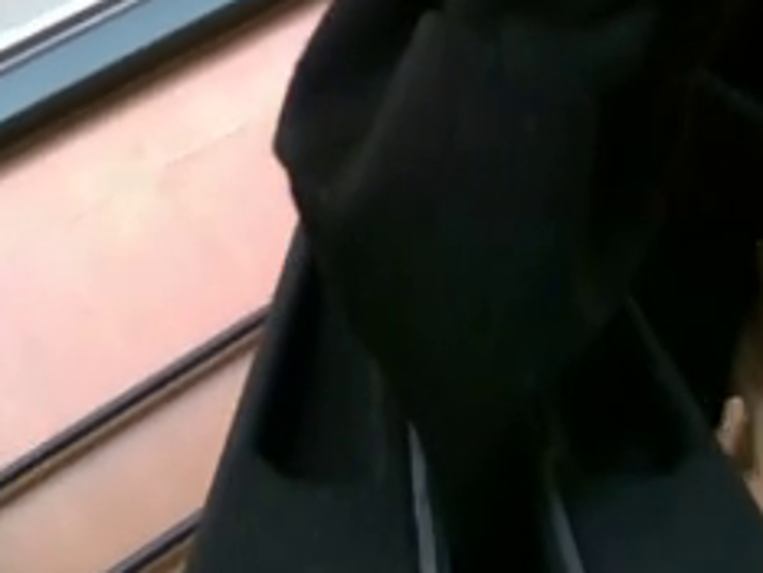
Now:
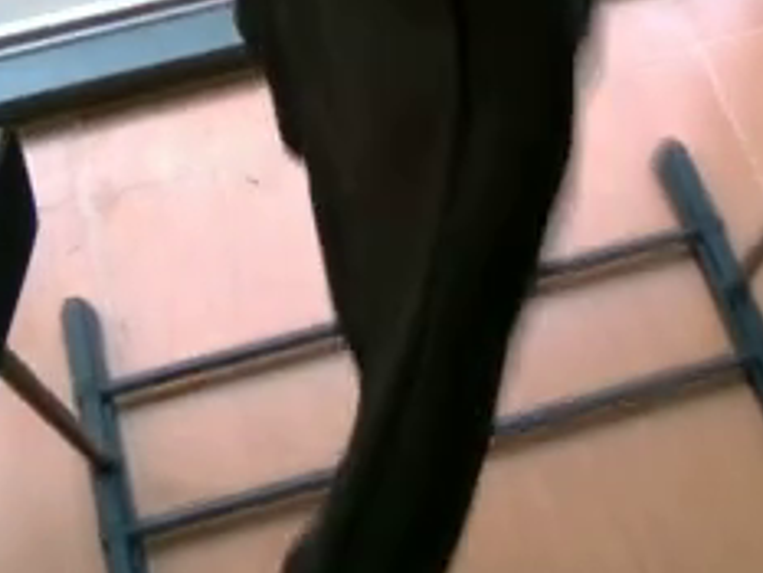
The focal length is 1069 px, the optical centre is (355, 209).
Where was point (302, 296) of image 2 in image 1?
[112, 360]
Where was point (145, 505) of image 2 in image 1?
out of view
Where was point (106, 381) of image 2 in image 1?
out of view
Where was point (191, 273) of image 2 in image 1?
out of view
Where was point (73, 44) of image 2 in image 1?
out of view
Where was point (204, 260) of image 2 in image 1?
[2, 355]
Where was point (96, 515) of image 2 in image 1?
out of view
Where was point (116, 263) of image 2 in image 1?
out of view
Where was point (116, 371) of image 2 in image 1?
out of view
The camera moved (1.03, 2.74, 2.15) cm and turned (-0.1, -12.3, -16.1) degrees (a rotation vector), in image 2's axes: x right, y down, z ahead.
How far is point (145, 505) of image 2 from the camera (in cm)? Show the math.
Same point in image 1: out of view, so can't triangulate
Depth ≈ 128.6 cm
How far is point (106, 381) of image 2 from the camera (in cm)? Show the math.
Same point in image 1: out of view, so can't triangulate
Depth ≈ 135.5 cm
